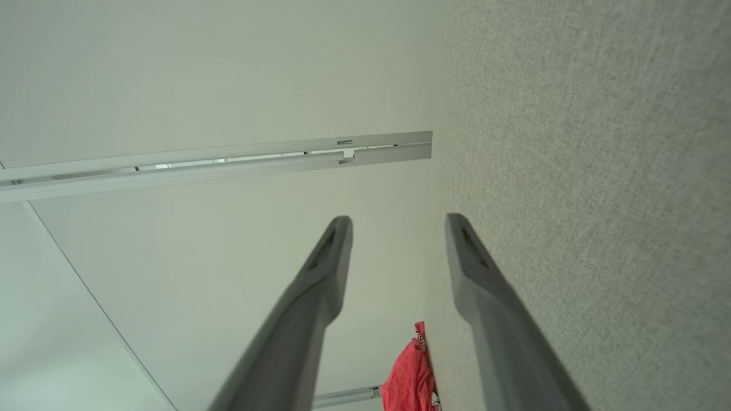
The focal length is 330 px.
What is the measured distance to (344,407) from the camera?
1.28 meters

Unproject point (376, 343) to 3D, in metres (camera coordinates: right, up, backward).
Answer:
(0.042, -0.510, -1.217)

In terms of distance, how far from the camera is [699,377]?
0.337 feet

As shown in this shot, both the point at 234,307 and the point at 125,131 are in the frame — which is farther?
the point at 234,307

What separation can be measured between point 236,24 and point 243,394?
738 millimetres

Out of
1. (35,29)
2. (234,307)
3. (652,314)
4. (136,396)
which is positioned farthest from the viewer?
(136,396)

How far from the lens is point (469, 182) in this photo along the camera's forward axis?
0.28 metres

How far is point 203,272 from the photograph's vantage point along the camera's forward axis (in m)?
0.98

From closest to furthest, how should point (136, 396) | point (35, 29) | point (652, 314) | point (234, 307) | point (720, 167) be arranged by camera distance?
point (720, 167) → point (652, 314) → point (35, 29) → point (234, 307) → point (136, 396)

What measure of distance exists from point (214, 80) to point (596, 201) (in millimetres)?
748

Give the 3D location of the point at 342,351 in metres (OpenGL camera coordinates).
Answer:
(-0.081, -0.543, -1.231)

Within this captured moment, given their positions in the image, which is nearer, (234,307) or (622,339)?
(622,339)

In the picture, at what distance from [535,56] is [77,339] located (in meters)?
1.44

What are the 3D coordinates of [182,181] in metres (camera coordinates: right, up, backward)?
(-0.445, 0.060, -0.822)

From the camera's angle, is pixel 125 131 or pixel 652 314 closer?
pixel 652 314

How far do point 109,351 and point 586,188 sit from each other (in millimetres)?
1434

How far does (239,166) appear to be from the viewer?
809 mm

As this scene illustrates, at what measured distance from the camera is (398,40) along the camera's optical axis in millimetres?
671

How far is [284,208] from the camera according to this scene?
2.891ft

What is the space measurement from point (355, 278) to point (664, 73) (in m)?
0.97

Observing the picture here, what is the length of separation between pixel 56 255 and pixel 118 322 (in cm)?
29.8

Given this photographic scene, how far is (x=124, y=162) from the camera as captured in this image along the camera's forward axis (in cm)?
78.6

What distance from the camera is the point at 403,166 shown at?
0.83 m
